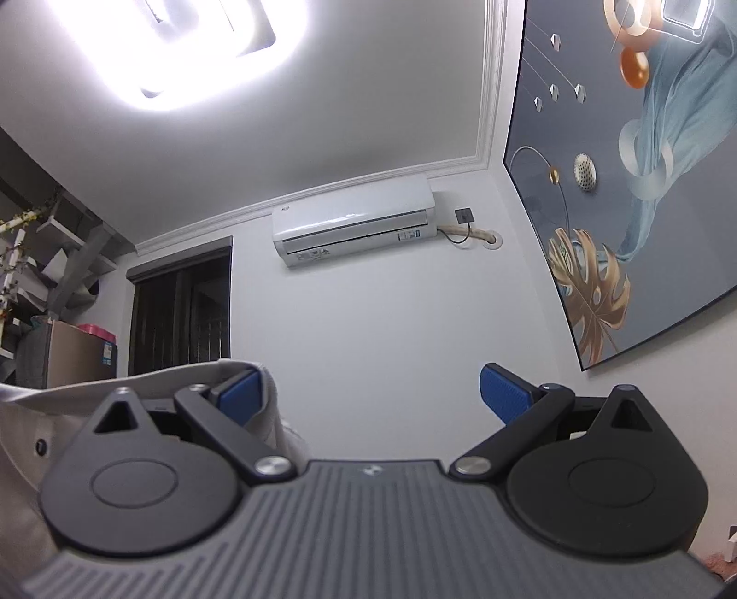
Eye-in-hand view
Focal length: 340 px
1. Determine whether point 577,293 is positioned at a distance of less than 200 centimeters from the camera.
Yes.
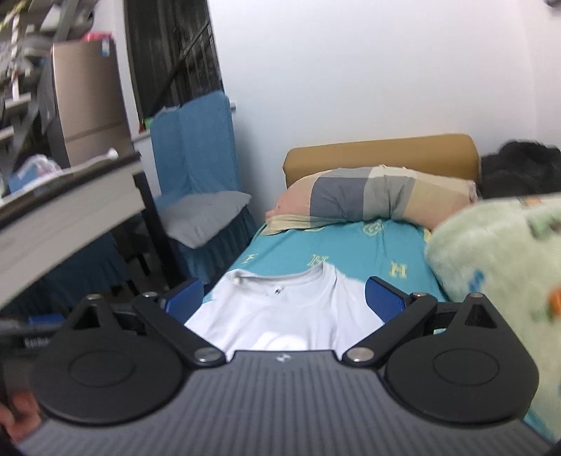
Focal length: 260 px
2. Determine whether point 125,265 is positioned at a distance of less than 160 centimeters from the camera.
Yes.
